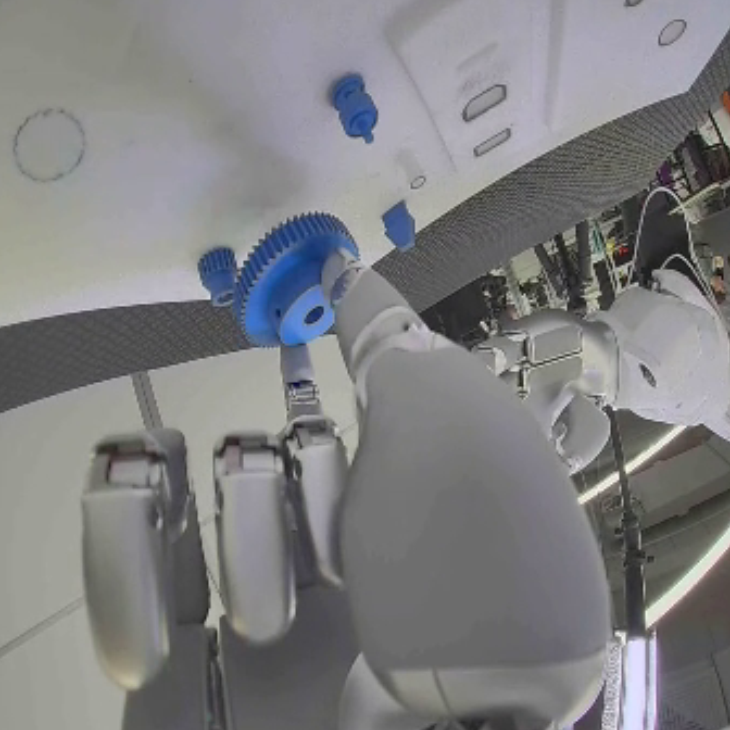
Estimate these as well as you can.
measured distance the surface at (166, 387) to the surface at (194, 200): 85.9 centimeters.
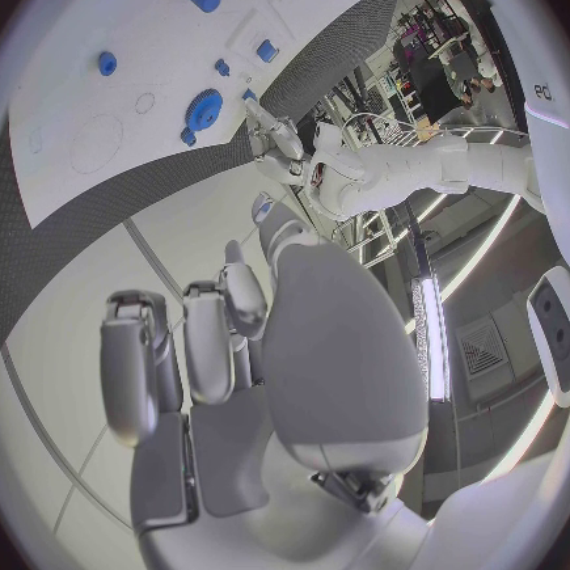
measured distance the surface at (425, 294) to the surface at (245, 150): 76.2 centimeters.
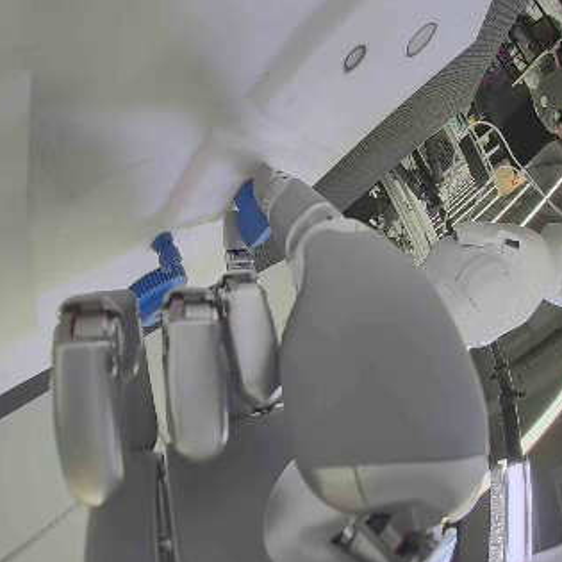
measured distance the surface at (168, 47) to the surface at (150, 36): 0.6 centimeters.
